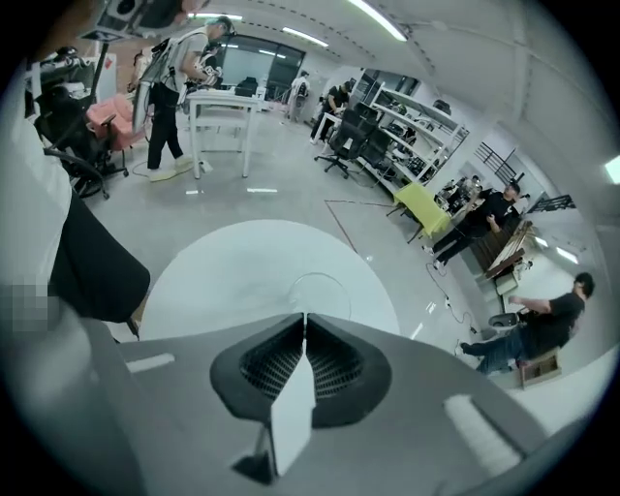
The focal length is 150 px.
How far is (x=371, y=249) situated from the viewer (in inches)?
61.07

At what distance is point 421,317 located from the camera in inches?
48.94

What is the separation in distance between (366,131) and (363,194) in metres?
0.998

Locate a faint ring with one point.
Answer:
[320, 289]

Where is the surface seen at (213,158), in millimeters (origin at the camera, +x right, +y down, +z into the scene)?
(-1212, -1118, 1538)

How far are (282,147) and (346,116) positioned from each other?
125.3 centimetres

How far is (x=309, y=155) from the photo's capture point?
2538 mm

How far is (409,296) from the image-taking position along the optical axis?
134.5cm

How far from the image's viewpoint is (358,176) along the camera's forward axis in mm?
2754

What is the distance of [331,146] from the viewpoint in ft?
6.767

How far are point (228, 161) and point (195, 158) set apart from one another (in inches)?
23.87

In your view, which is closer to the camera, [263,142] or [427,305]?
[427,305]

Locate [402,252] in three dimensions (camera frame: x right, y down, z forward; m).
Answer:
(1.269, 0.097, 1.770)

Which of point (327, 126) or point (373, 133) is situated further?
point (327, 126)

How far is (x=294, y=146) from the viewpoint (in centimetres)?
261.5

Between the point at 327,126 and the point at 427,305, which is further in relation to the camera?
the point at 327,126

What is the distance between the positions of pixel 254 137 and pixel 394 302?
11.192 ft

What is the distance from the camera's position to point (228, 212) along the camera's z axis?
1.173m
